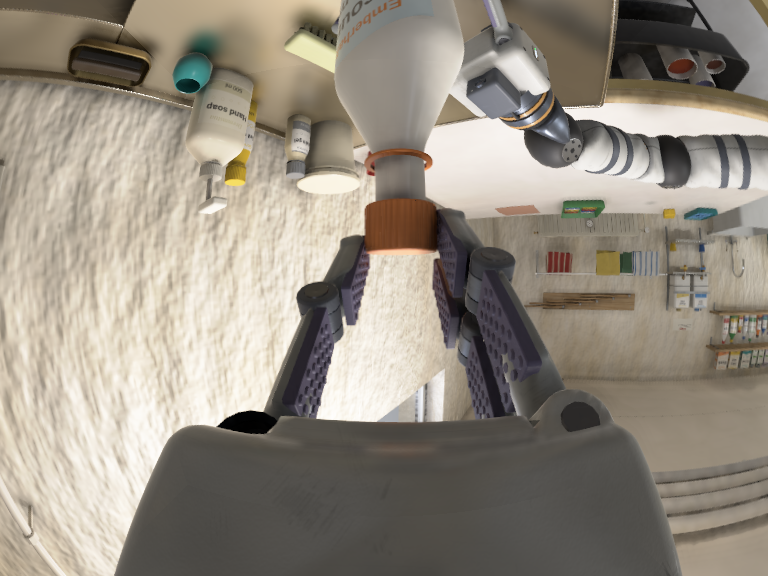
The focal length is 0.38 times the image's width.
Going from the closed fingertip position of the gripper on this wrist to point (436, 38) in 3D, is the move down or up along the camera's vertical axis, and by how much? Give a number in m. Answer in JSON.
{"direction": "up", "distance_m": 0.105}

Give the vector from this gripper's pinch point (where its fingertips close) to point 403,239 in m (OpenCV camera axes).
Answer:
(0.000, -0.011, -0.011)

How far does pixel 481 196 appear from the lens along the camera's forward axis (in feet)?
3.629

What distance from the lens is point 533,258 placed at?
2255 mm

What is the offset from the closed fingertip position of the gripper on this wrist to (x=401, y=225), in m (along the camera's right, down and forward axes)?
(-0.001, -0.017, -0.011)

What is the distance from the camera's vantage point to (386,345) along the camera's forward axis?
0.900 meters

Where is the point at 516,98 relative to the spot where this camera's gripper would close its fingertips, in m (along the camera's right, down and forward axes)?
(0.096, -0.140, 0.049)

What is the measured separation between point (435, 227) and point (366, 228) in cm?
3.1

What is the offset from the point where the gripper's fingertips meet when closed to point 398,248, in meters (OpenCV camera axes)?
(-0.002, -0.008, -0.010)

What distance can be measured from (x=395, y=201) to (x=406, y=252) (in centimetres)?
2.6

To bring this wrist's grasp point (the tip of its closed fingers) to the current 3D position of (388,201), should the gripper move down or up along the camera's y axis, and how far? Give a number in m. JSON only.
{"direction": "up", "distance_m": 0.028}

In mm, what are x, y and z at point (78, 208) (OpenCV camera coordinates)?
(-411, -107, 225)

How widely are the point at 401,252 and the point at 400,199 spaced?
0.026 metres

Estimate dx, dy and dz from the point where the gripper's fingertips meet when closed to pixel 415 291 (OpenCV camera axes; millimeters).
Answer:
(108, 22, 942)

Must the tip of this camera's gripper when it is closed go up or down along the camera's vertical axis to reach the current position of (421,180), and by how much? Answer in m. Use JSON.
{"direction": "up", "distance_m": 0.040}

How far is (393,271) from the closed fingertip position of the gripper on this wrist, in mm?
805

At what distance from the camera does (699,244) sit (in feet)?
4.423

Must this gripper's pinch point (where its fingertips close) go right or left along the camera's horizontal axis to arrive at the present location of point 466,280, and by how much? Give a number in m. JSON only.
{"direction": "right", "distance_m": 0.022}

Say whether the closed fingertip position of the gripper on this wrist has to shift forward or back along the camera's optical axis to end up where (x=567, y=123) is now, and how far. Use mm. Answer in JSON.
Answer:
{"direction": "forward", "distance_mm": 79}

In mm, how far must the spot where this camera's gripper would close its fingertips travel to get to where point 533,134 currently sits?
239
